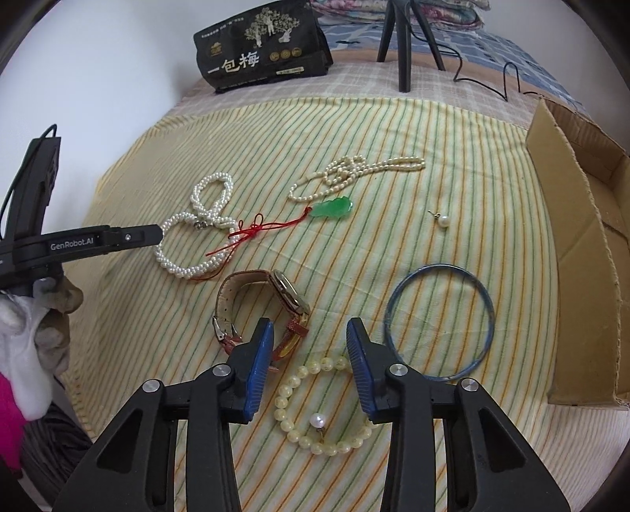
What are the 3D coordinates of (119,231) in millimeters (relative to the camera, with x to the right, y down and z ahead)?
(-151, -24, 148)

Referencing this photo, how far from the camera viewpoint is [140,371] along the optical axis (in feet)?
0.50

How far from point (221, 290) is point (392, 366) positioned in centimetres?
11.3

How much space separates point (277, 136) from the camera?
0.23 m

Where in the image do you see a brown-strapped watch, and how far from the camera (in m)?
(260,307), 0.152 m

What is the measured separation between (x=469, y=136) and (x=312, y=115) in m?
0.17

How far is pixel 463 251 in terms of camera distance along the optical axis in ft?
0.44

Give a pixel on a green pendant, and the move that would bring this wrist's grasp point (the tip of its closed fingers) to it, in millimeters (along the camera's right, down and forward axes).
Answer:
(332, 207), offset (15, -75, 39)

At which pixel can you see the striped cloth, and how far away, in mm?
(393, 134), 196 mm

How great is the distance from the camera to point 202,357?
0.482ft

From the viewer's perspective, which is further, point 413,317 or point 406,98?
point 406,98

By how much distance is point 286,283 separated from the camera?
13.4 centimetres

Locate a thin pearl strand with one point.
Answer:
(354,173)

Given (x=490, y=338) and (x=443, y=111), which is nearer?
(x=490, y=338)

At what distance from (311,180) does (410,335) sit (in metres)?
0.14

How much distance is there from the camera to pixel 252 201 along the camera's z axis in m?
0.20

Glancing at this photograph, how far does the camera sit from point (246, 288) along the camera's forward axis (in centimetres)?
16.0

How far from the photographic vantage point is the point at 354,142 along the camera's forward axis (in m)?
0.20

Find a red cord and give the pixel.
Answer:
(252, 230)

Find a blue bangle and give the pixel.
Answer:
(439,323)

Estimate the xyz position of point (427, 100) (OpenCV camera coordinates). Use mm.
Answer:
(132, -181, 205)

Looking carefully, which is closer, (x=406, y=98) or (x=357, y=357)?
(x=357, y=357)

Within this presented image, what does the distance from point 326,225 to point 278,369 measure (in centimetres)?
10.0
